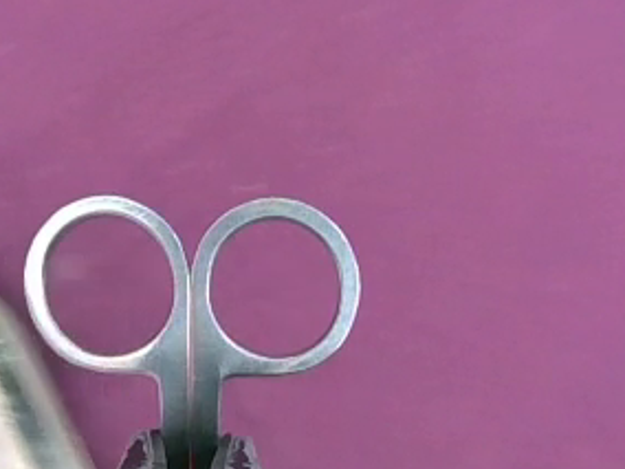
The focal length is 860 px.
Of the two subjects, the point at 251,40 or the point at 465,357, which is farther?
the point at 465,357

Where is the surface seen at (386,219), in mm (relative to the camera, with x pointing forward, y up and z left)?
(224, 4, -19)

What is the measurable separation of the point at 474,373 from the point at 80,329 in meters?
0.107

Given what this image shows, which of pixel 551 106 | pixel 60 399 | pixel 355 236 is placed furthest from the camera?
pixel 551 106

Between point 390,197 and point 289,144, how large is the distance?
0.031 m

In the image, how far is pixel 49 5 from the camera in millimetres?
191

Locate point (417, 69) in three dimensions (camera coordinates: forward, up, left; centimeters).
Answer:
(22.8, 4.2, -2.7)

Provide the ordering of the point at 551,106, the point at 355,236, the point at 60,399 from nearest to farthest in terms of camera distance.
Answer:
the point at 60,399 → the point at 355,236 → the point at 551,106

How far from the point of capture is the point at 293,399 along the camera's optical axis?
0.701ft

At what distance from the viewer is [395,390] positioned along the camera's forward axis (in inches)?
8.87

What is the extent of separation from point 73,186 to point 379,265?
3.14 inches

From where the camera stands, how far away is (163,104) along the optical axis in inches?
7.93

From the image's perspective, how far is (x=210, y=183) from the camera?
0.206 m

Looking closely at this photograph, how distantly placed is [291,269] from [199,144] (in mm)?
38

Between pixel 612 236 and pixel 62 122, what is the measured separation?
15.7 centimetres

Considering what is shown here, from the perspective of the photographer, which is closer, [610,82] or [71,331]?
[71,331]

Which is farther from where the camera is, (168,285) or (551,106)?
(551,106)

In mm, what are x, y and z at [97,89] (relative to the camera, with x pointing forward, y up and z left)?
(196, 33, 49)

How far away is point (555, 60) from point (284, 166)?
0.086 meters

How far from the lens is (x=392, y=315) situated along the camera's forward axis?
225 millimetres

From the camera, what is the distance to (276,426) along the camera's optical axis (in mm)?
212

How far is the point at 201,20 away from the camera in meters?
0.205

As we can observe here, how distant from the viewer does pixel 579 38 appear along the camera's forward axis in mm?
249
